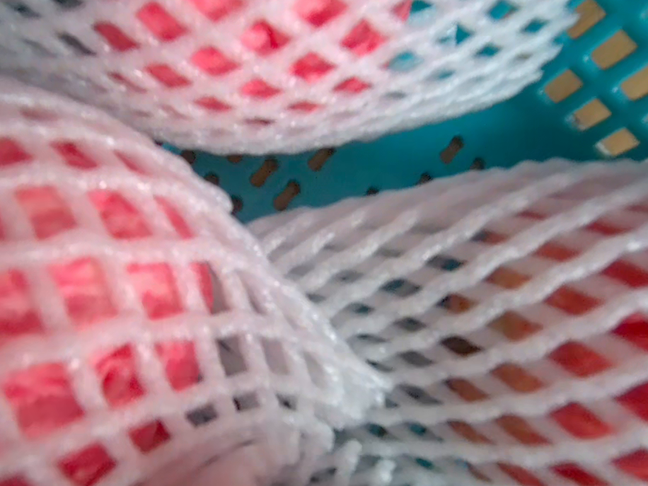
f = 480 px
Input: camera to pixel (420, 78) distance pls
(a) 0.14 meters (b) 0.10 meters (c) 0.07 meters (d) 0.05 meters
Output: (b)
Input: Find the real distance, not the image one, between pixel (14, 129) and pixel (420, 78).
(a) 0.07 meters (b) 0.04 meters
Output: (a)
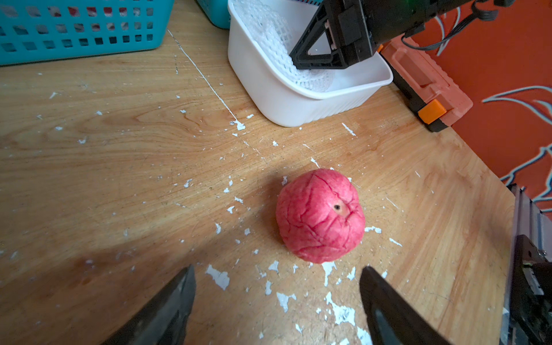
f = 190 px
Input: camera to pixel (427, 72) distance pls
(a) 0.43 meters (b) 0.28 meters
Output: (a)
Input: Find the real distance, not the image one, between pixel (349, 122) and pixel (488, 195).
(a) 2.61 meters (b) 0.35 meters (c) 1.33 meters (d) 0.68 meters
Output: (b)
